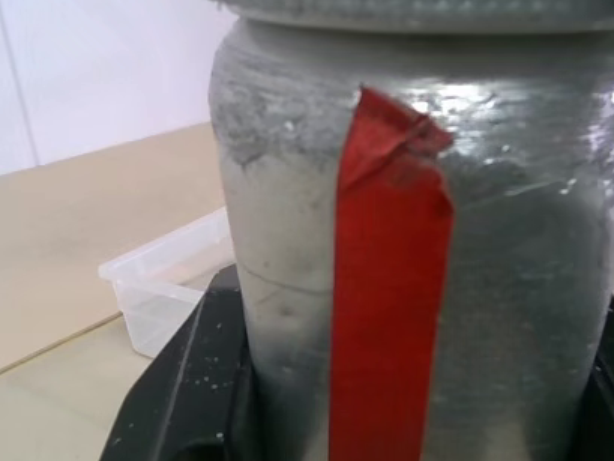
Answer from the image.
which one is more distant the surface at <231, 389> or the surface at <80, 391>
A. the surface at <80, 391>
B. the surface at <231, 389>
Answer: A
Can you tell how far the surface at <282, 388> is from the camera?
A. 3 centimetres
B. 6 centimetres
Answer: B
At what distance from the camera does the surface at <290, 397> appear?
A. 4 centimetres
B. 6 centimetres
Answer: B
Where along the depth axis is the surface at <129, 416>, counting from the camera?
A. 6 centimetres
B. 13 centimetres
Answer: A
